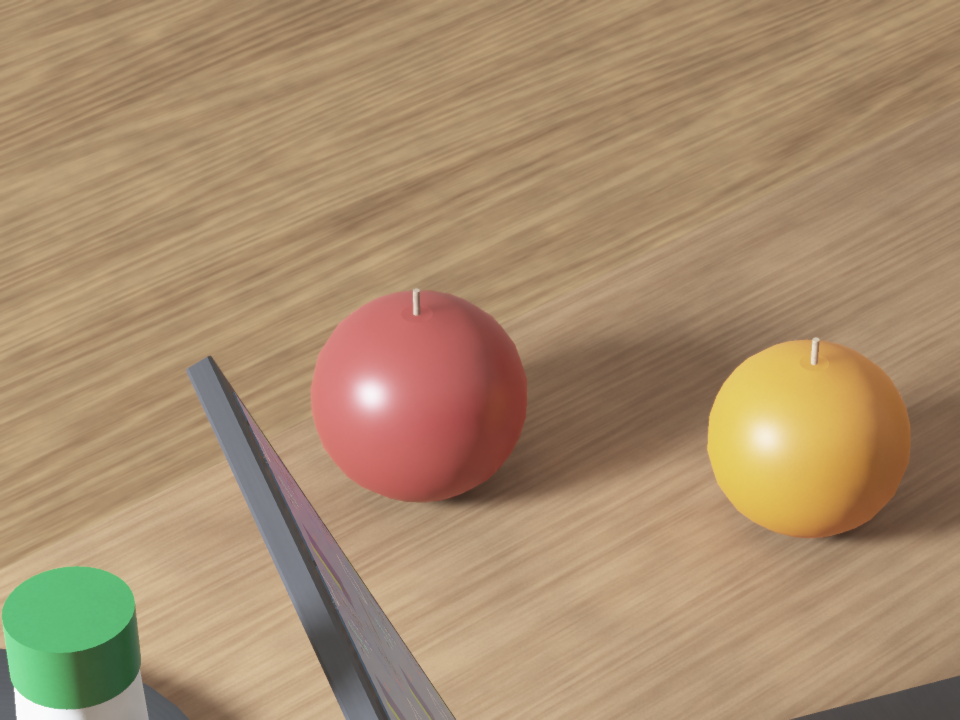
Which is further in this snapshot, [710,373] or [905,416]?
[710,373]

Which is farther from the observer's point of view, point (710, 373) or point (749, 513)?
point (710, 373)

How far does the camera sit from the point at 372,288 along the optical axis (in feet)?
8.56

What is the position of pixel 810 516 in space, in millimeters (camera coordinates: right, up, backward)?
(117, -56, -966)

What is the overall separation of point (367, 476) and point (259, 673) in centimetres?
8.9

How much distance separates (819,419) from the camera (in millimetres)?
955

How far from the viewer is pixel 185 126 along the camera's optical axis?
2.86 metres

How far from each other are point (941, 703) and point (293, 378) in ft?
5.32

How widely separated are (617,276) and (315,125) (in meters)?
1.75

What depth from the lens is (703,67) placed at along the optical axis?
2954mm

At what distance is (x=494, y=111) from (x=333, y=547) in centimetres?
214.2

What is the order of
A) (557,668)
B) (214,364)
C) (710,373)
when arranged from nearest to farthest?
1. (214,364)
2. (557,668)
3. (710,373)

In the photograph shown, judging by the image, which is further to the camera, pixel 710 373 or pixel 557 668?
pixel 710 373

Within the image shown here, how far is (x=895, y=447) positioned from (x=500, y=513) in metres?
0.15

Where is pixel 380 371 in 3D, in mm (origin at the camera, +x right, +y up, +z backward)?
(-36, -4, -973)

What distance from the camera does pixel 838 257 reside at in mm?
1150

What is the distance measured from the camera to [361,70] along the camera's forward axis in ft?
9.70

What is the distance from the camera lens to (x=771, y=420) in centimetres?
96.0

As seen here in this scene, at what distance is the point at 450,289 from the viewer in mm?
2608

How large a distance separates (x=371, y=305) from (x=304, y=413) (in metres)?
1.45

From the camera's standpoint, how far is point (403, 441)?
3.193ft

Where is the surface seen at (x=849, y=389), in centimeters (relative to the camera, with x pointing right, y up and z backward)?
(13.1, -1.0, -96.2)

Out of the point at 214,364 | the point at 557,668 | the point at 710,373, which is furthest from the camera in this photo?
the point at 710,373
